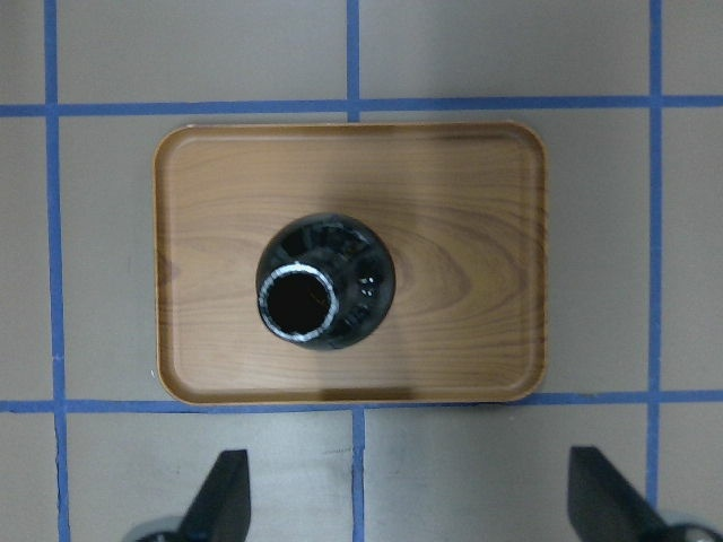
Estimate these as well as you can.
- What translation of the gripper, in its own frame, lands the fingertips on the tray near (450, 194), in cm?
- Right 5.6 centimetres, up 9.2 centimetres and forward 27.1 centimetres.
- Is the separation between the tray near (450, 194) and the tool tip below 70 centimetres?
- Yep.
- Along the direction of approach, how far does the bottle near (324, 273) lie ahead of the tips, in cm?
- 7.3 centimetres.
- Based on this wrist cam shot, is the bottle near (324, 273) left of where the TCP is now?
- Yep.
